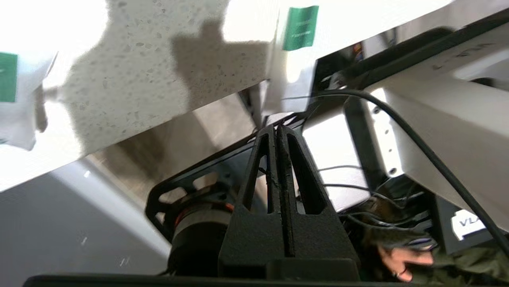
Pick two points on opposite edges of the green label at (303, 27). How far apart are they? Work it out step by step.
True size: about 2.1 cm
Endpoints: (286, 25), (315, 30)
Apparent size = sqrt((315 - 286)^2 + (30 - 25)^2) = 29 px
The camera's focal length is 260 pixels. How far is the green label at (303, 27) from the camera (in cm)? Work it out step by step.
Distance from the camera = focal length * true size / apparent size = 260 * 2.1 / 29 = 18.8 cm
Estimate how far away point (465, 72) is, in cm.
25.0
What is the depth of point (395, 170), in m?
0.338
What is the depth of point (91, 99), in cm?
19.7
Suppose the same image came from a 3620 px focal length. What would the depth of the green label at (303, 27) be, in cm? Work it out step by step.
Distance from the camera = focal length * true size / apparent size = 3620 * 2.1 / 29 = 262.1 cm
